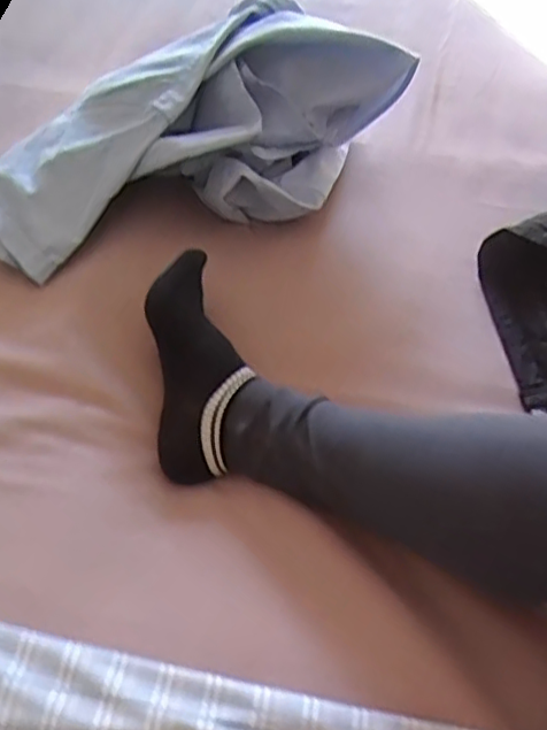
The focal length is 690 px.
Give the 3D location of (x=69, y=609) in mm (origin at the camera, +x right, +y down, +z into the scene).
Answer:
(-160, 192, 539)

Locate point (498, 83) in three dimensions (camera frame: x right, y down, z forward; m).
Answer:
(0.321, -0.401, 1.003)

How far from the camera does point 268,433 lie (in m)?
0.579

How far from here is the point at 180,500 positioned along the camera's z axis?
23.66 inches

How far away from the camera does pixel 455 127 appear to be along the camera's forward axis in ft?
2.935

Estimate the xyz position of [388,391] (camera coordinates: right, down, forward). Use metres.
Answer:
(0.111, 0.026, 0.671)

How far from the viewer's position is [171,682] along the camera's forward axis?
48.5 centimetres

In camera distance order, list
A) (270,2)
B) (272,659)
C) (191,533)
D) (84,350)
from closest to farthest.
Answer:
(272,659) → (191,533) → (84,350) → (270,2)

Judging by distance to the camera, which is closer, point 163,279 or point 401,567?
point 401,567

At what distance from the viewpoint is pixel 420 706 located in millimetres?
484

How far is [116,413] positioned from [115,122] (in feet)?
1.047

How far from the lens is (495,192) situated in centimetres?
83.3

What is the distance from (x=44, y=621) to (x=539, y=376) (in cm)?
48.2

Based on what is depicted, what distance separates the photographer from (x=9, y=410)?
64.2 cm

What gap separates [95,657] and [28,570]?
0.335ft

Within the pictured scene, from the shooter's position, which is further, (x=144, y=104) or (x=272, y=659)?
(x=144, y=104)

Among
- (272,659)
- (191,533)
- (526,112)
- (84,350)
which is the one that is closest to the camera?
(272,659)

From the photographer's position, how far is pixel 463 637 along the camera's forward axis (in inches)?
19.98

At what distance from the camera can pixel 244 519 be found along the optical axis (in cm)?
58.0

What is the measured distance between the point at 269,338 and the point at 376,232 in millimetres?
186

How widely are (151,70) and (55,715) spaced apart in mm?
639

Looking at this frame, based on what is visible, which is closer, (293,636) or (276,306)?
(293,636)

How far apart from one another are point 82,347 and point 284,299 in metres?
0.211
